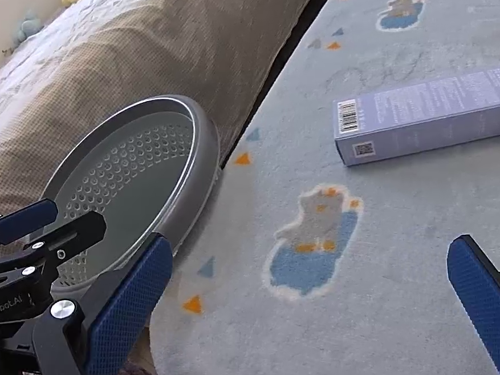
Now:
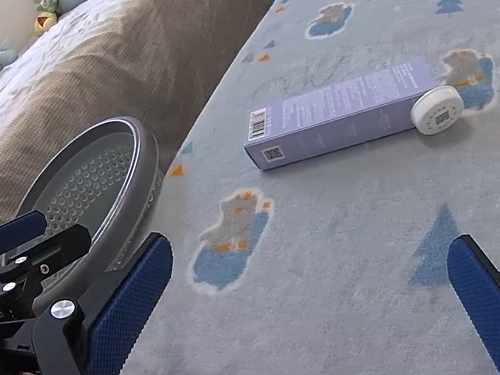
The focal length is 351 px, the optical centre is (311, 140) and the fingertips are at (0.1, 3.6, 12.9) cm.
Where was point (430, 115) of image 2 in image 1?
out of view
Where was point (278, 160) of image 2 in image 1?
[367, 156]
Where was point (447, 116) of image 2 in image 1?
out of view
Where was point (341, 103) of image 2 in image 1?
[440, 103]
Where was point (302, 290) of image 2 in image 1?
[400, 297]
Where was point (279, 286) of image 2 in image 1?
[374, 293]
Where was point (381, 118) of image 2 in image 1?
[478, 122]
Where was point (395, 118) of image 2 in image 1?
[491, 123]
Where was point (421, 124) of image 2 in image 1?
out of view
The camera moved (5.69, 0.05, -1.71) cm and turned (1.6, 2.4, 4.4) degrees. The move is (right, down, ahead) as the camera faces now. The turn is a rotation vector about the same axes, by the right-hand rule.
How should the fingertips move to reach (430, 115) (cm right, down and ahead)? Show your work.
Match in image 1: out of view, so can't triangulate
Estimated depth ≈ 22.9 cm
Right of the camera ≈ 8.1 cm
Down from the camera ≈ -1.7 cm
Offset = (right, down, depth) - fingertips = (8.1, -1.7, 22.9) - (0.1, 3.6, 12.9) = (8.0, -5.3, 10.0) cm
Between the fingers? no
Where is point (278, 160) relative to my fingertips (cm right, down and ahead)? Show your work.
Match in image 1: (367, 156)
Lens distortion: small
With the camera's turn undone = (367, 156) rotated by (-1.6, -2.4, -4.4) degrees = (354, 162)
Parallax in x = 354 - 278 = 76 px
Pixels from centre = 354 - 311 = 43 px
Depth = (focal length · move right - pixels from centre · move ahead) / parallax = (351 · 5.69 - 43 · (-1.71)) / 76 = (1997.19 - (-73.53)) / 76 = 2070.72 / 76 = 27.2 cm
Right of the camera = (x - centre x) · depth / focal length = (278 - 311) · 27.2 / 351 = -2.6 cm
Down from the camera = (y - centre y) · depth / focal length = (160 - 140) · 27.2 / 351 = 1.5 cm
Offset = (right, down, depth) - fingertips = (-2.6, 1.5, 27.2) - (0.1, 3.6, 12.9) = (-2.7, -2.1, 14.3) cm
Between the fingers? no
